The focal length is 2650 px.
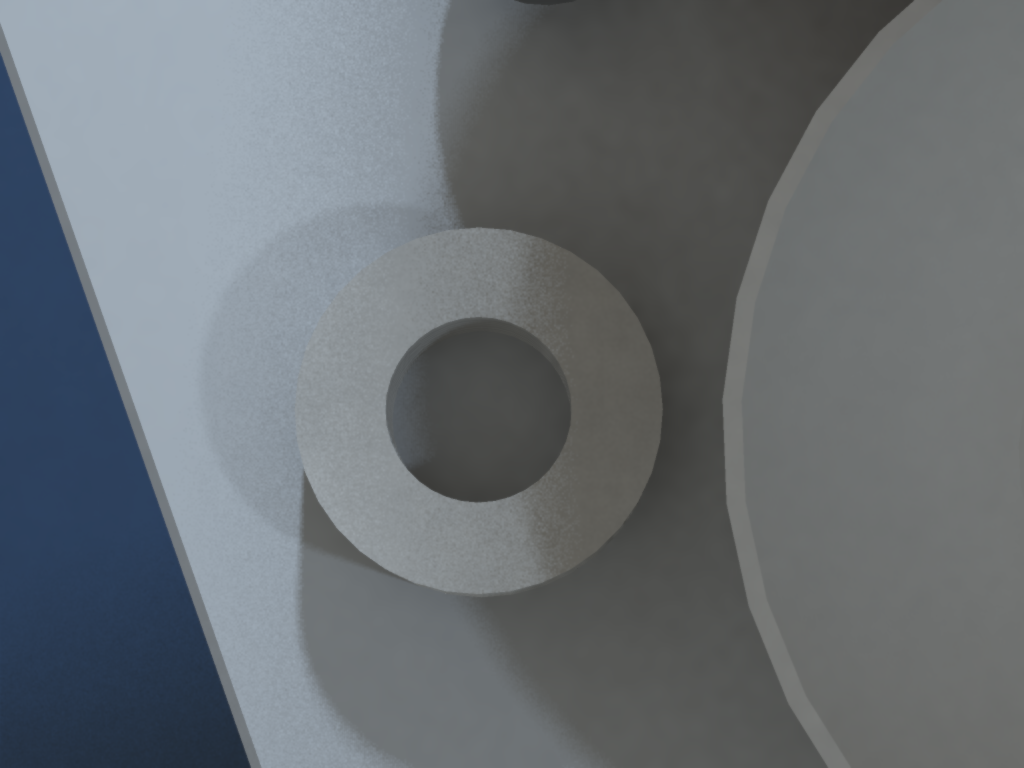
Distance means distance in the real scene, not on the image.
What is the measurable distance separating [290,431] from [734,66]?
0.340 ft

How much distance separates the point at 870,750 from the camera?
42.5 centimetres

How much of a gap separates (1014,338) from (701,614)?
74mm

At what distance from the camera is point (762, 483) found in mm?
426

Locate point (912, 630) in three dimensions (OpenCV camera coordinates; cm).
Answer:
(6.8, 4.2, 45.1)

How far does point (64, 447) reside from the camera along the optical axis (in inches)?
54.98

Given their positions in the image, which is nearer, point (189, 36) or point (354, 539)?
point (354, 539)

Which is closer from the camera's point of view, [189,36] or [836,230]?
[836,230]

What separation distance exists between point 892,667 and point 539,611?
0.065 m

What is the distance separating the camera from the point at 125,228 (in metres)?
0.479

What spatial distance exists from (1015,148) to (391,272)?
0.110 m

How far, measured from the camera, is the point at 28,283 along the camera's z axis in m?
1.406

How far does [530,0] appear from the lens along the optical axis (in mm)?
462

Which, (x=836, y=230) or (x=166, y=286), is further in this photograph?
(x=166, y=286)

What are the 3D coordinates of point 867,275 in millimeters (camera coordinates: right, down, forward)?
(60, -18, 451)

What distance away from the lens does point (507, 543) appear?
45.2cm

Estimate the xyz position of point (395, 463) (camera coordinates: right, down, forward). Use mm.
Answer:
(-20, 14, 454)

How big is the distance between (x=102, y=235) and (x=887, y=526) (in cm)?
15.0

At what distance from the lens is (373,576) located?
471 mm

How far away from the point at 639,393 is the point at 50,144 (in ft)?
0.386

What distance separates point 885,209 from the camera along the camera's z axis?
44.9 centimetres
